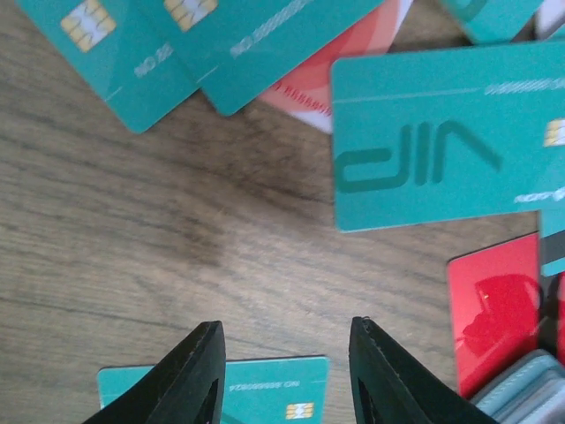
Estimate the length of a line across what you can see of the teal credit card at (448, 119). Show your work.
True span ≈ 5.4 cm
Opposite edges: (443, 50), (457, 218)
Span in pixels = √((457 − 443)² + (218 − 50)²) = 169 px
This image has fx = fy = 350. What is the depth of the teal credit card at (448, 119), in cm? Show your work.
Distance = focal length × true span / span in pixels = 350 × 5.4 / 169 = 11.2 cm
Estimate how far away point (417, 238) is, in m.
0.12
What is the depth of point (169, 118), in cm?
9.7
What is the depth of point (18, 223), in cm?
10.2
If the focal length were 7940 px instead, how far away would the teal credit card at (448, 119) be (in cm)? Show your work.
Distance = focal length × true span / span in pixels = 7940 × 5.4 / 169 = 253.7 cm
